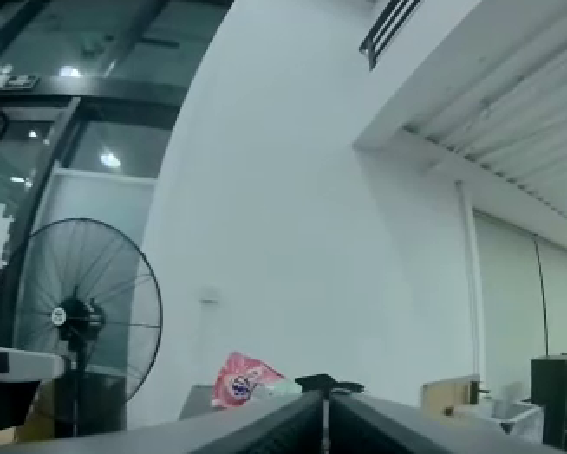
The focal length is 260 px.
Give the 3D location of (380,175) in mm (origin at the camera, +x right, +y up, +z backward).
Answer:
(710, 395, -1859)

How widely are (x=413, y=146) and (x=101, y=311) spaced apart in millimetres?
2312

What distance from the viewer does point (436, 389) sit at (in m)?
1.390

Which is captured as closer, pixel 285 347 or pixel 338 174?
pixel 285 347

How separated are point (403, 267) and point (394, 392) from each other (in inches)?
33.09

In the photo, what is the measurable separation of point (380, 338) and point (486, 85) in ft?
6.126

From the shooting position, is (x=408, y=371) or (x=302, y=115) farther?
(x=302, y=115)

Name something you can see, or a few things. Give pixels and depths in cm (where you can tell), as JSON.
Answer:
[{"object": "pink detergent bag", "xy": [238, 378], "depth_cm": 71.2}, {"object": "standing fan", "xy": [87, 316]}]

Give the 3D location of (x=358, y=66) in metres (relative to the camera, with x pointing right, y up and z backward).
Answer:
(0.646, 1.533, -2.248)

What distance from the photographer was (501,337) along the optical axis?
192.4 cm

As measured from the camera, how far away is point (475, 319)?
1662mm

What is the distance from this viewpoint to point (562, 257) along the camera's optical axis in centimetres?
271.8

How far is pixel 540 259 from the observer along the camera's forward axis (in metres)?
2.497

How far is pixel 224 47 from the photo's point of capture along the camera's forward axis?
192.2 cm

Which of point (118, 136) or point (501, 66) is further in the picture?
point (118, 136)

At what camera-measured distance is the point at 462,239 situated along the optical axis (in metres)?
1.918

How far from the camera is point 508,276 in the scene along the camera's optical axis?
2.207m

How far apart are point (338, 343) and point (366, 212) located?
887 millimetres
